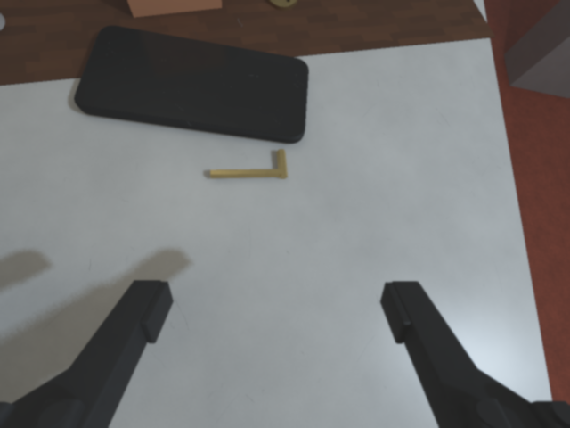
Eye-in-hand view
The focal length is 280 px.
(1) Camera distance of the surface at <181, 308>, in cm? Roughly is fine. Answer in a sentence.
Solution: The estimated depth of the surface at <181, 308> from the camera is 16 centimeters.
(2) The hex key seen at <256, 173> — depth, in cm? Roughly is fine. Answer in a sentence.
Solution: The depth of the hex key seen at <256, 173> is 19 centimeters.
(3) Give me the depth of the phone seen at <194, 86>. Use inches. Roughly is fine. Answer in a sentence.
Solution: The phone seen at <194, 86> has a depth from the camera of 8 inches.
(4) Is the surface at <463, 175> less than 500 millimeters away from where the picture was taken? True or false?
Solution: True
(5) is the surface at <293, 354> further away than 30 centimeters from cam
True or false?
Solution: False
